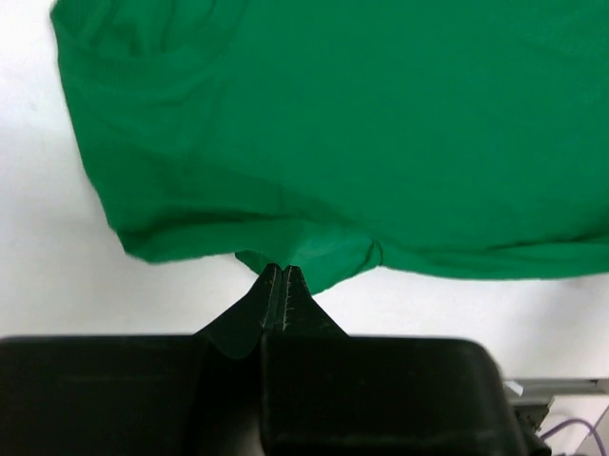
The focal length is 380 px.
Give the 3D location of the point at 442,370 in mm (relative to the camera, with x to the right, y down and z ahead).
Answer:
(13, 12, 32)

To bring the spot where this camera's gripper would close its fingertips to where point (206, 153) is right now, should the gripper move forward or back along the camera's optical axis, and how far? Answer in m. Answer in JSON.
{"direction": "forward", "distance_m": 0.113}

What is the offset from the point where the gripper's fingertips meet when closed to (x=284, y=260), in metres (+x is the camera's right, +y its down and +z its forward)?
(-0.004, 0.006, 0.138)

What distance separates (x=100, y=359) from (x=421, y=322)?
0.422 metres

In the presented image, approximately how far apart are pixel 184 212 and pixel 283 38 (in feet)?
0.454

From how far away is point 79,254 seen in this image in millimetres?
260

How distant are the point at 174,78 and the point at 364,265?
0.218m

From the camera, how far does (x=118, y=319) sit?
28.9cm

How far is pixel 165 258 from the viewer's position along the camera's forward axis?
0.273m

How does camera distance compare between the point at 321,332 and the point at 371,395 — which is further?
the point at 321,332

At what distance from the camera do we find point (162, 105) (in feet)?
0.774

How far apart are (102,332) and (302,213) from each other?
18.3cm

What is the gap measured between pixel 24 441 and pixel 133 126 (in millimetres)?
238

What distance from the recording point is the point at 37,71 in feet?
0.693

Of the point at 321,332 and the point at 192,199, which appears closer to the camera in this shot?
the point at 321,332

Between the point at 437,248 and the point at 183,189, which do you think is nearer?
the point at 183,189

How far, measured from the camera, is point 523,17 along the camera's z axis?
0.991 ft

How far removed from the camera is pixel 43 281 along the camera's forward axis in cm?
25.9

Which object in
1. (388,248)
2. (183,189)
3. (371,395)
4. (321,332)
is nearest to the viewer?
(371,395)

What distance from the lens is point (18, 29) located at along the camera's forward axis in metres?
0.201

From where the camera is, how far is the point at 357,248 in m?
0.337

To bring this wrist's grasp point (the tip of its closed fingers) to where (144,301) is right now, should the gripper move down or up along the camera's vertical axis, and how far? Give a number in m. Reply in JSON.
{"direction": "down", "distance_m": 0.038}

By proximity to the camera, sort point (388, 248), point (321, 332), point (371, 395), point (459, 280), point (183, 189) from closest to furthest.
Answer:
1. point (371, 395)
2. point (321, 332)
3. point (183, 189)
4. point (388, 248)
5. point (459, 280)

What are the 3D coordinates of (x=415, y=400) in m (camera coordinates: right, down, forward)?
(0.010, 0.014, 0.031)

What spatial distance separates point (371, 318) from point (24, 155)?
0.322 metres

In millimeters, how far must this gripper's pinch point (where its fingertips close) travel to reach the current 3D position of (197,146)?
147

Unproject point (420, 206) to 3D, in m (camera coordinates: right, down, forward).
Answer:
(0.114, -0.023, 0.345)
